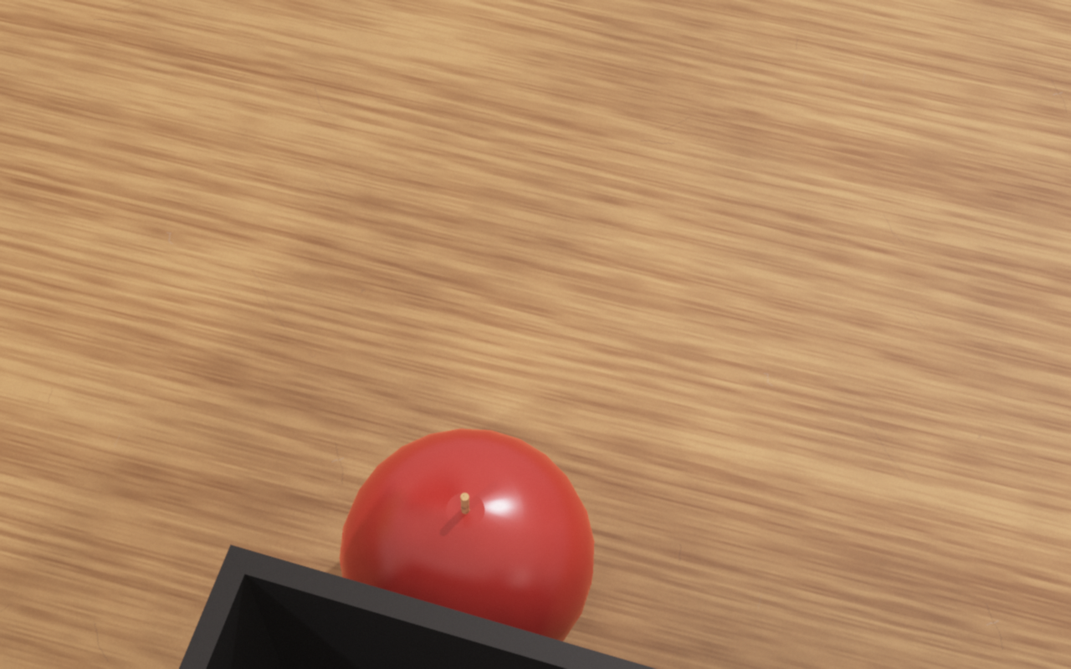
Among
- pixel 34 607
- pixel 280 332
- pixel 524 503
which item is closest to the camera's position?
pixel 524 503

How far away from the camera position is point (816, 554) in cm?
54.6

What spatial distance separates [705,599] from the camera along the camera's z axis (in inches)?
21.17

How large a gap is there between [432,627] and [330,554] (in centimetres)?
14.3

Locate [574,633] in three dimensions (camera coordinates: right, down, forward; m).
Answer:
(0.013, 0.101, 0.531)

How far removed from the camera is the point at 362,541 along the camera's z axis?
18.89 inches

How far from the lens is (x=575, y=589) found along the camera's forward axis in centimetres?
48.3

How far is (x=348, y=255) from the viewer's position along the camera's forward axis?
0.601 metres

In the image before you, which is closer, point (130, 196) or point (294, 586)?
point (294, 586)

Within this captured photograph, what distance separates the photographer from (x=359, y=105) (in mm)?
636

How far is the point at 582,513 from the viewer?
0.495 m

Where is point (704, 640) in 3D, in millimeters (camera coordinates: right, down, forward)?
(57, 103, 531)

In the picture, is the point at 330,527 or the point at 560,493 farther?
the point at 330,527

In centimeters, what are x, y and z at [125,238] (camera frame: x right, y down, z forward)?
(-15.6, -3.7, 60.3)

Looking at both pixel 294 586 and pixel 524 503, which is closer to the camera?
pixel 294 586

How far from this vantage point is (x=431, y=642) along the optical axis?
0.417 m

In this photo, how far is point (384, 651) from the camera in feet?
1.434

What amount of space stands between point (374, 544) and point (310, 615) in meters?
0.051

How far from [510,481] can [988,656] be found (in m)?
0.179

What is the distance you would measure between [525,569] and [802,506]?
0.130 m

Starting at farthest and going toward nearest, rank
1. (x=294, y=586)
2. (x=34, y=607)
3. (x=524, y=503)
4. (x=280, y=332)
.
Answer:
(x=280, y=332) → (x=34, y=607) → (x=524, y=503) → (x=294, y=586)

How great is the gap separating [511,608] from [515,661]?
0.060 m

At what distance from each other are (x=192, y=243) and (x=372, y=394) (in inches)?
3.79
